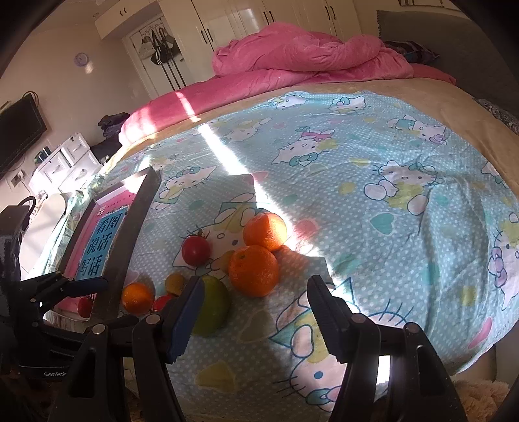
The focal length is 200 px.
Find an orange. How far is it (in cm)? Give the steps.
Pixel: (253, 266)
Edge pixels: (253, 245), (253, 296)
Span in the image = 296 - 245 = 51 px
Real span ≈ 4.0 cm
Depth = focal length · real span / span in the image = 200 · 4.0 / 51 = 15.7 cm
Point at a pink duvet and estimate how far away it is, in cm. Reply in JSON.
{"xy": [282, 56], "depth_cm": 48.9}
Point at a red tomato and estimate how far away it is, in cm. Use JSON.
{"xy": [195, 246], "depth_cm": 19.7}
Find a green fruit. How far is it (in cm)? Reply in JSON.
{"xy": [215, 308], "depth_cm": 14.2}
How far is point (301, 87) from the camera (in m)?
0.555
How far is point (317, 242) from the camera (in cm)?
16.9
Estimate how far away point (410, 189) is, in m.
0.176
